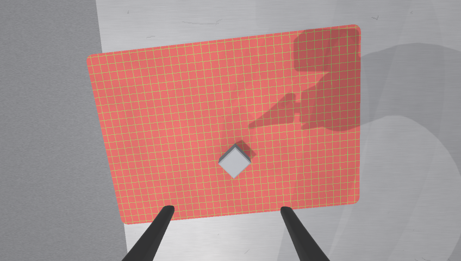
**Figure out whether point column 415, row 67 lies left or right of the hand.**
Going by the photo, right.

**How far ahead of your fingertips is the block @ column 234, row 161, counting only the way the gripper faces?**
11.1 cm.

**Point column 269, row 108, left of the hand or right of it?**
Right.

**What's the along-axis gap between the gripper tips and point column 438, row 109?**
Estimated 13.2 cm.

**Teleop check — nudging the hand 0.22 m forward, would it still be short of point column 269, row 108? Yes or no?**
No.

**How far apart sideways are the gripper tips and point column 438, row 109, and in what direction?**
It comes to 26.6 cm to the right.

